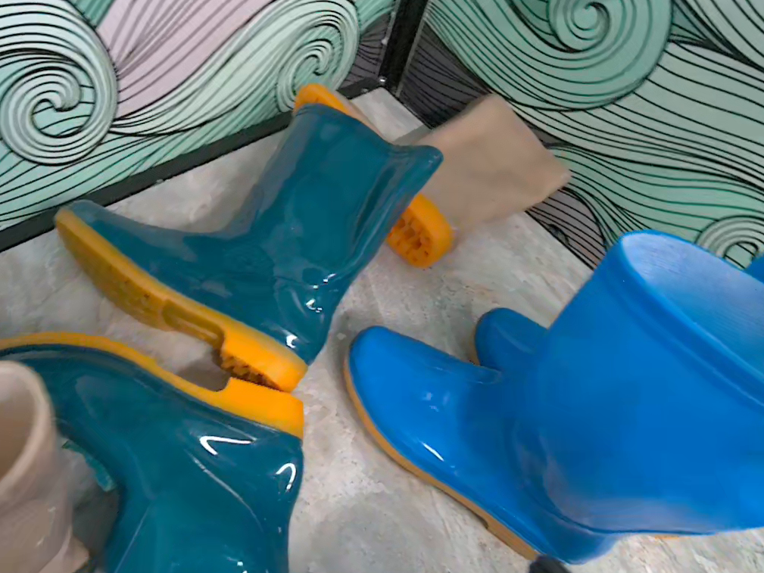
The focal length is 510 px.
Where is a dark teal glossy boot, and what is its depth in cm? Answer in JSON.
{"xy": [199, 453], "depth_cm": 34.8}
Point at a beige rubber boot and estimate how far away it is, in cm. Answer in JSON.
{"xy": [502, 172], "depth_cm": 63.1}
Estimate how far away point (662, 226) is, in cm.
61.6
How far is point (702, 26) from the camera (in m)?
0.50
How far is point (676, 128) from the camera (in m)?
0.56
